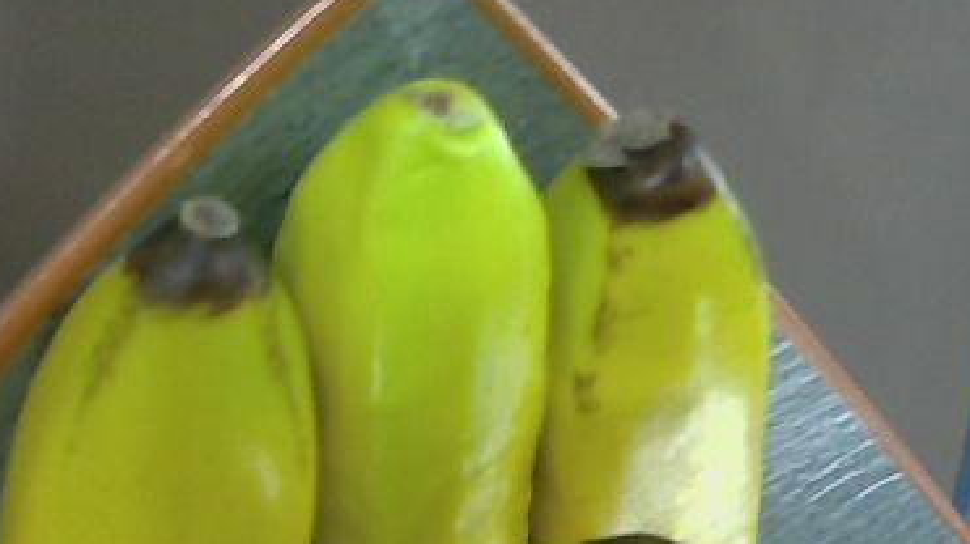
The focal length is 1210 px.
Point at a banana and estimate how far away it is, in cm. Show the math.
Position in the image: (152, 537)
Edge pixels: (11, 448), (311, 488)
Size in the image = √((311 − 11)² + (488 − 448)²) = 303 px
Actual size ≈ 3.2 cm
Depth = focal length × actual size ÷ size in the image = 1210 × 3.2 ÷ 303 = 12.8 cm
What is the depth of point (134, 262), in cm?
12.7
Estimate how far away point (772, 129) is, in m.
0.293
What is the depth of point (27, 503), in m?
0.122
